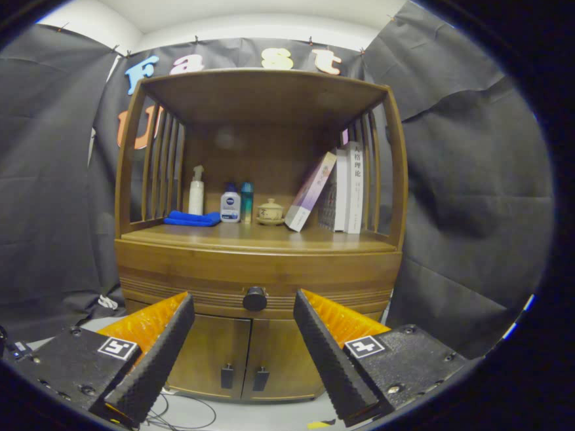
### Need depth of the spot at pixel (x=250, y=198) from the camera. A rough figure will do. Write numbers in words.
Six hundred sixty-two millimetres.

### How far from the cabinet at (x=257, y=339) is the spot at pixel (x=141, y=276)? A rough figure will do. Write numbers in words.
Two hundred sixty-one millimetres.

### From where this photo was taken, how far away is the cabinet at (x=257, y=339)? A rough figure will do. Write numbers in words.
Three hundred forty-five millimetres.

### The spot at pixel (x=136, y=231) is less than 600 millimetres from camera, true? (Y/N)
Y.

